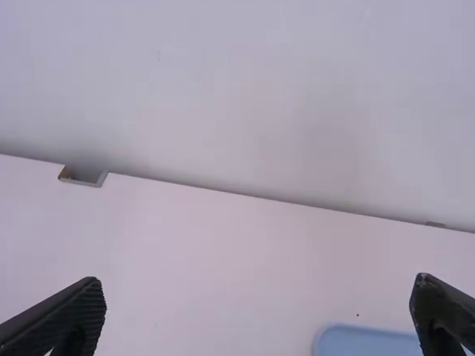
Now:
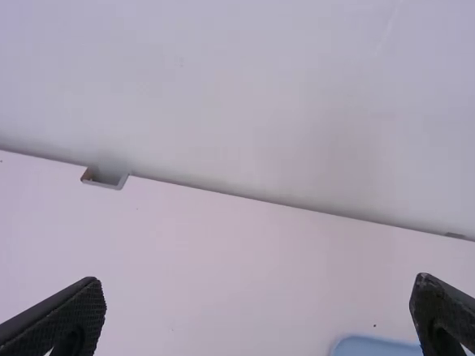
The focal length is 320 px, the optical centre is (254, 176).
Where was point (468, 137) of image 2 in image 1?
[447, 127]
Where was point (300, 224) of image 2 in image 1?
[284, 217]
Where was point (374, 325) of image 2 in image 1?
[357, 314]
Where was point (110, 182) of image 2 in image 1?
[89, 180]
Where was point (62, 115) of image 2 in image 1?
[36, 112]
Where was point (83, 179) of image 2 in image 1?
[60, 178]
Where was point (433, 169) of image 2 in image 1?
[414, 160]
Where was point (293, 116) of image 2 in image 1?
[275, 109]
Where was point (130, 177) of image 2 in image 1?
[110, 174]
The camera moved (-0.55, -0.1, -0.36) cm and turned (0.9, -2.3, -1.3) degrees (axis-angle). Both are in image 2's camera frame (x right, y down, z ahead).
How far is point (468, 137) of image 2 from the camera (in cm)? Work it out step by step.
Match in image 1: (447, 127)
Lens distortion: small
Without the rotation = (447, 127) rotated by (-0.9, 2.3, 1.3) degrees = (466, 136)
Shift in x = 466 - 468 = -2 px, too small to triangulate
Estimated depth ≈ 40.0 cm
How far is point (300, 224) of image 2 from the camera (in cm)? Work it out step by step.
Match in image 1: (284, 217)
Lens distortion: small
Without the rotation = (284, 217) rotated by (-0.9, 2.3, 1.3) degrees = (296, 223)
Shift in x = 296 - 300 = -4 px, too small to triangulate
Estimated depth ≈ 48.8 cm
